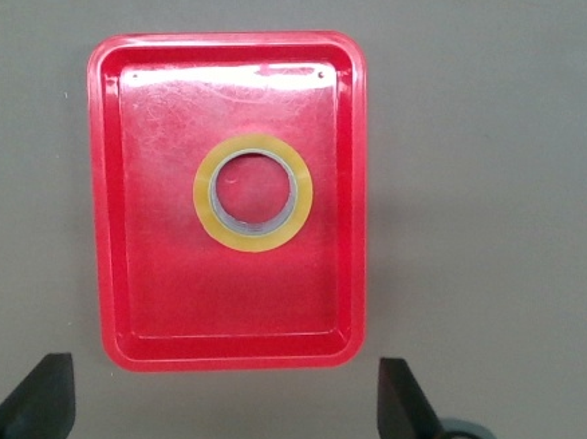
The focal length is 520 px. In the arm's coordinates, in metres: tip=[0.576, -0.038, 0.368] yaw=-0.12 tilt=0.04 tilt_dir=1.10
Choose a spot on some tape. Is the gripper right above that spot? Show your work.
Tape: pixel (241, 236)
Where the gripper would land: (246, 211)
Offset right in the image: about -0.003 m
Offset up in the image: about -0.015 m
Image right, in the arm's axes = (cos(yaw), sin(yaw)) = (cos(-0.12), sin(-0.12)) = (0.993, -0.120)
Image up, in the arm's axes = (-sin(yaw), cos(yaw)) = (0.120, 0.993)
Move = offset right * image right + offset up * image up = -0.003 * (0.993, -0.120) + (-0.015) * (0.120, 0.993) = (-0.005, -0.015) m
Goal = tip + move = (0.576, -0.038) + (-0.005, -0.015) = (0.571, -0.053) m
Length of the move = sqrt((-0.005)^2 + (-0.015)^2) = 0.016 m
Lined up (within 0.02 m)? 0.016 < 0.02, so yes
